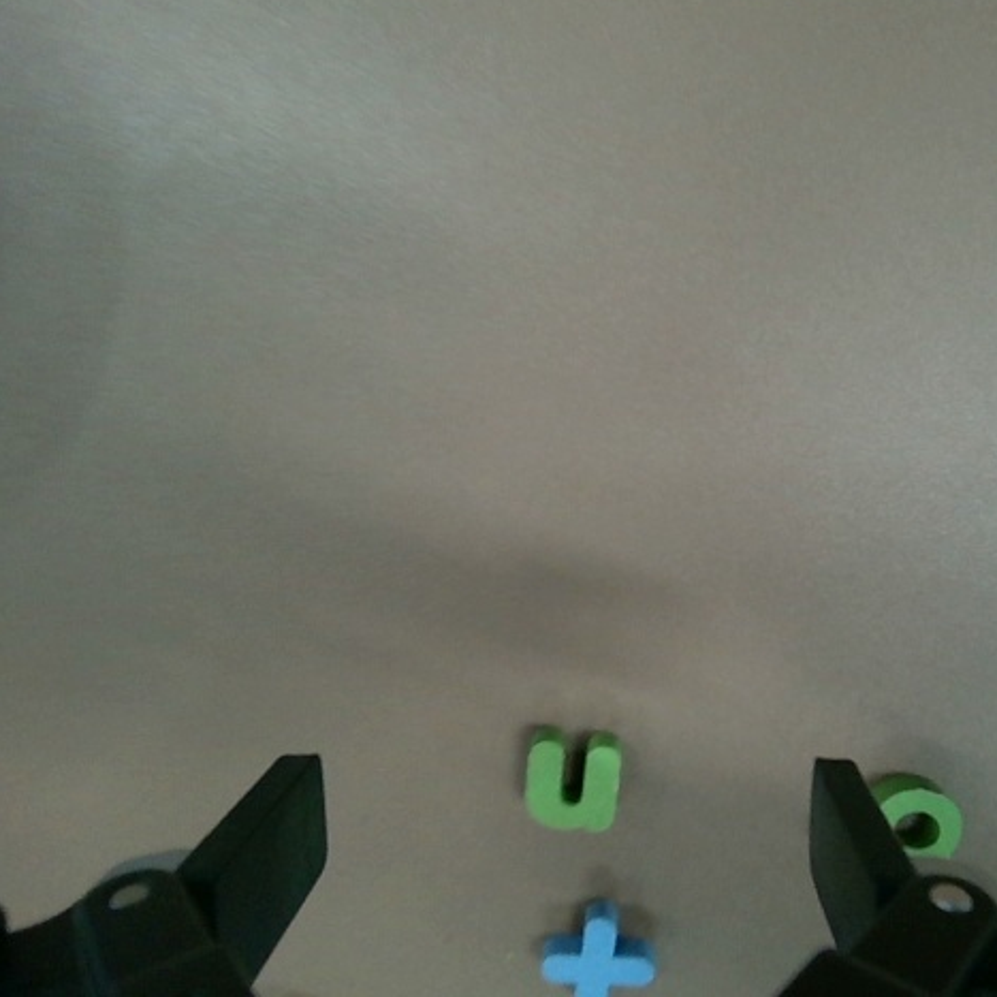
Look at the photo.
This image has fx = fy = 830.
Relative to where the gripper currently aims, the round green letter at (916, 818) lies 89 mm right and 29 mm down.
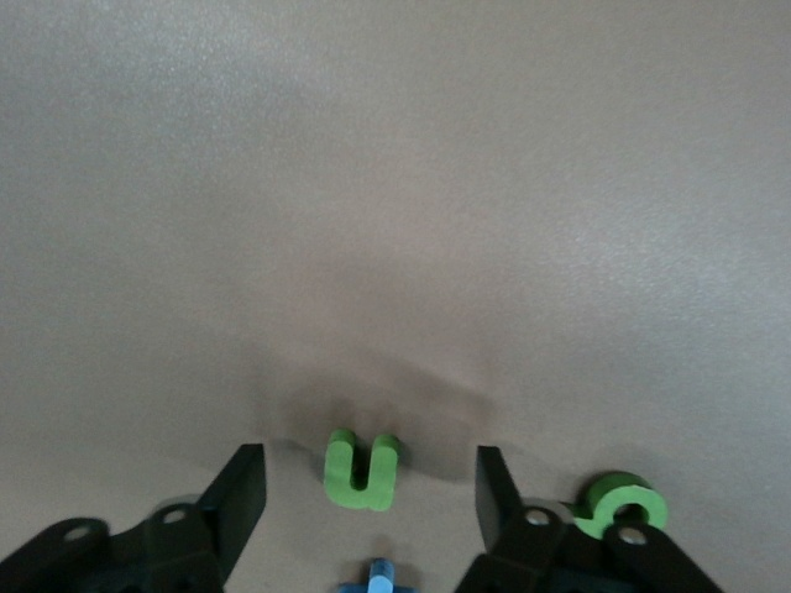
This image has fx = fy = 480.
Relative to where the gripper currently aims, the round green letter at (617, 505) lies 81 mm right and 4 mm down.
